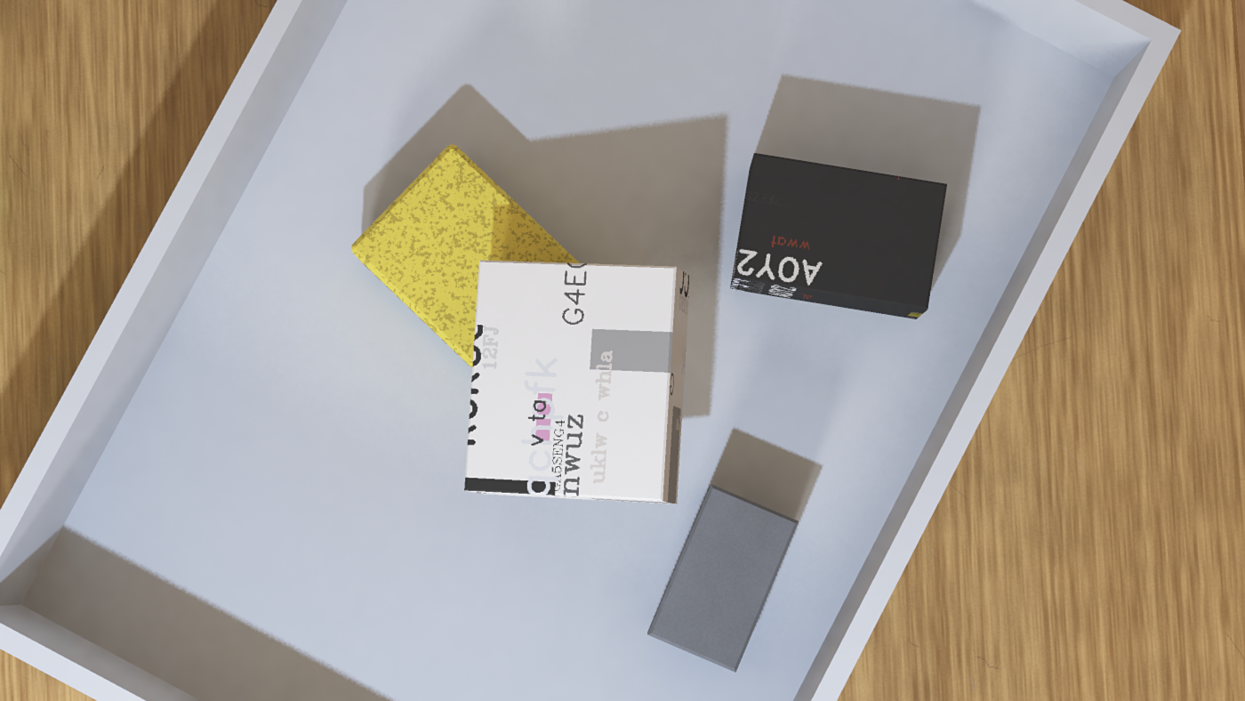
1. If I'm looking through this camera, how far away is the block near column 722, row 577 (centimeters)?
around 95.0 centimetres
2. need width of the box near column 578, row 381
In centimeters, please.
around 7.8 centimetres
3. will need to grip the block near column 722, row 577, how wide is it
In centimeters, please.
around 3.6 centimetres
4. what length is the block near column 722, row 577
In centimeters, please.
around 6.1 centimetres
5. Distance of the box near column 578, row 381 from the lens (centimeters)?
around 92.1 centimetres
